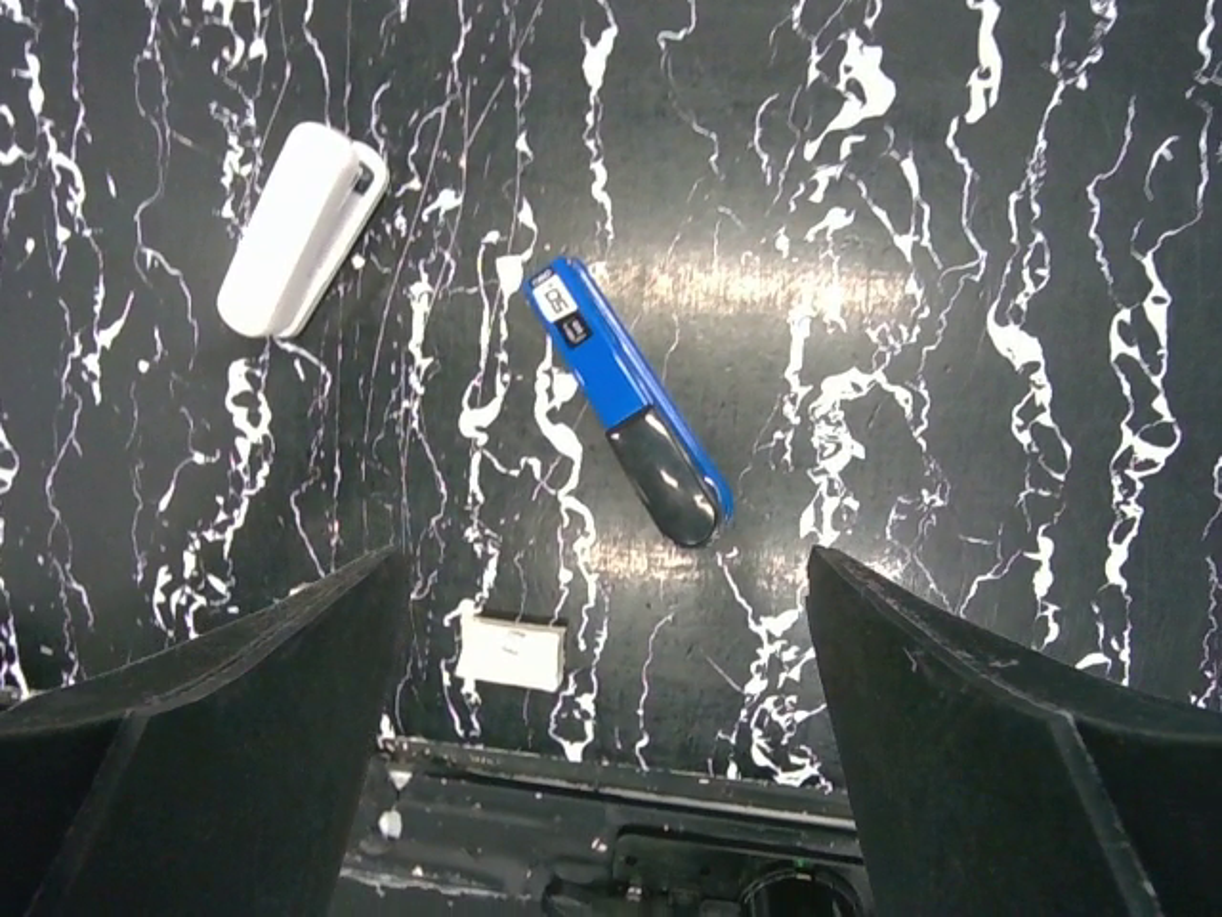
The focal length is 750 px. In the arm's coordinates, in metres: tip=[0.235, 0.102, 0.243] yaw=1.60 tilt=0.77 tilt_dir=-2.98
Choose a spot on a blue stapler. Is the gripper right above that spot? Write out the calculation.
Blue stapler: pixel (669, 467)
Going straight down, the gripper lands at: (663, 472)
Error right in the picture ≈ 0.003 m
Error up in the picture ≈ 0.002 m
Picture right, in the arm's axes = (cos(yaw), sin(yaw)) = (cos(1.60), sin(1.60)) = (-0.029, 1.000)
Picture up, in the arm's axes = (-sin(yaw), cos(yaw)) = (-1.000, -0.029)
Move = error right * picture right + error up * picture up = 0.003 * (-0.029, 1.000) + 0.002 * (-1.000, -0.029) = (-0.002, 0.003) m
Target = tip + move = (0.235, 0.102) + (-0.002, 0.003) = (0.233, 0.105) m
Distance to move = sqrt((-0.002)^2 + 0.003^2) = 0.004 m
Lined up (within 0.02 m)? 0.004 < 0.02, so yes
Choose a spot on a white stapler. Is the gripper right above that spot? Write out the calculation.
White stapler: pixel (325, 190)
Going straight down, the gripper lands at: (663, 472)
Error right in the picture ≈ -0.152 m
Error up in the picture ≈ 0.124 m
Picture right, in the arm's axes = (cos(yaw), sin(yaw)) = (cos(1.60), sin(1.60)) = (-0.029, 1.000)
Picture up, in the arm's axes = (-sin(yaw), cos(yaw)) = (-1.000, -0.029)
Move = error right * picture right + error up * picture up = -0.152 * (-0.029, 1.000) + 0.124 * (-1.000, -0.029) = (-0.120, -0.156) m
Target = tip + move = (0.235, 0.102) + (-0.120, -0.156) = (0.115, -0.054) m
Distance to move = sqrt((-0.120)^2 + (-0.156)^2) = 0.197 m
Lined up (within 0.02 m)? 0.197 >= 0.02, so no
